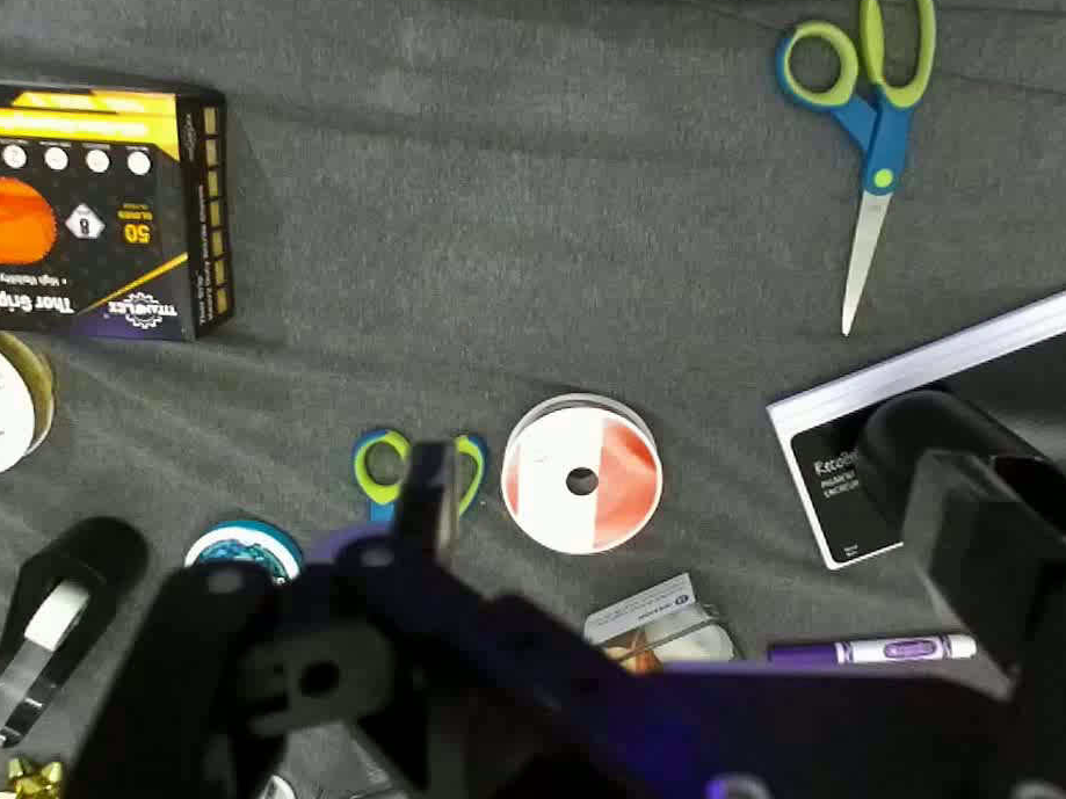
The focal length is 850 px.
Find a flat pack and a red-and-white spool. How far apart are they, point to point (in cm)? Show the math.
Flat pack: pixel (1032, 376), depth: about 50.3 cm
Red-and-white spool: pixel (551, 473), depth: about 53.5 cm
Gap across the image: about 29.0 cm
Depth gap = 53.5 - 50.3 = 3.2 cm
Distance = sqrt(gap across the image^2 + depth gap^2) = sqrt(29.0^2 + 3.2^2) = 29.2 cm
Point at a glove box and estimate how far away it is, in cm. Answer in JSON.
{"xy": [24, 206], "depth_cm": 44.1}
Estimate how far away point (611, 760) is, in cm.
7.3
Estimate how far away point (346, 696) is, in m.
0.115
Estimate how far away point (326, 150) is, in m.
0.484
